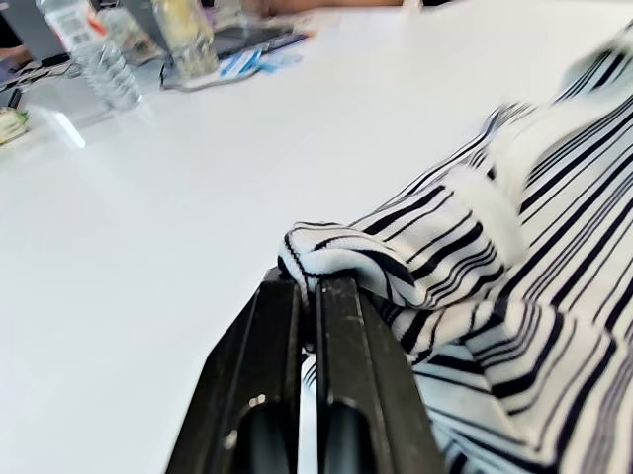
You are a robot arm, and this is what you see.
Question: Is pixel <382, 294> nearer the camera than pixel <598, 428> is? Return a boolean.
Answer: True

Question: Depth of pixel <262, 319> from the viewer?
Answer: ~0.066 metres.

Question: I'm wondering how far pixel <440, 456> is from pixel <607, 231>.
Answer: ~0.206 metres.

